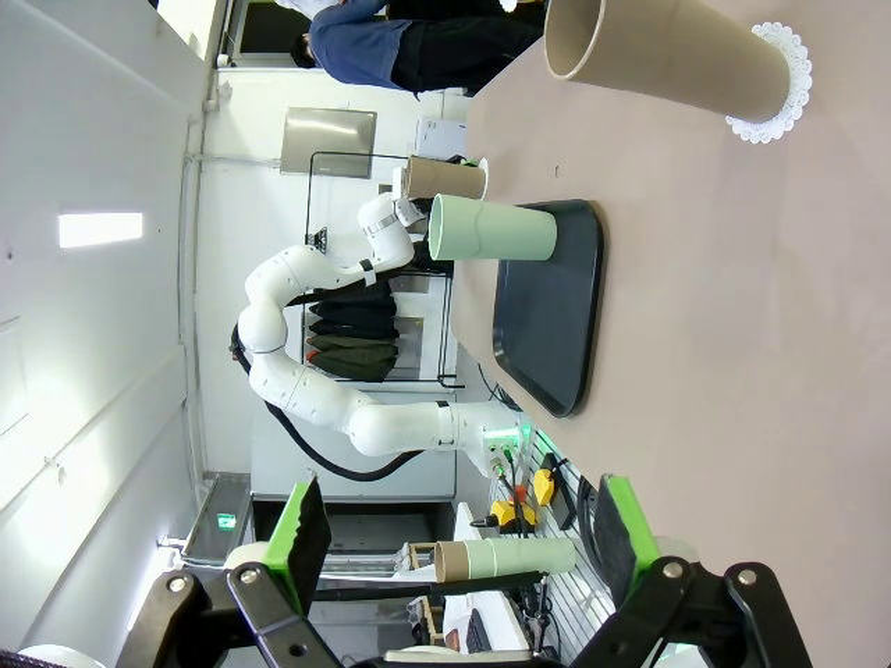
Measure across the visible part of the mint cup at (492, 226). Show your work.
Physical size ~ 7.0 cm
Edge pixels: (492, 203), (492, 258)
Size in pixels = 258 - 203 = 55 px
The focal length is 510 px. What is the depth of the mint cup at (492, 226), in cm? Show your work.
Distance = focal length * physical size / size in pixels = 510 * 7.0 / 55 = 64.9 cm
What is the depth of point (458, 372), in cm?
460.9
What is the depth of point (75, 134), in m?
1.792
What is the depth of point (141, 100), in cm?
237.3
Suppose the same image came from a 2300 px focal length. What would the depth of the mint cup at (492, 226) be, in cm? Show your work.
Distance = focal length * physical size / size in pixels = 2300 * 7.0 / 55 = 292.7 cm
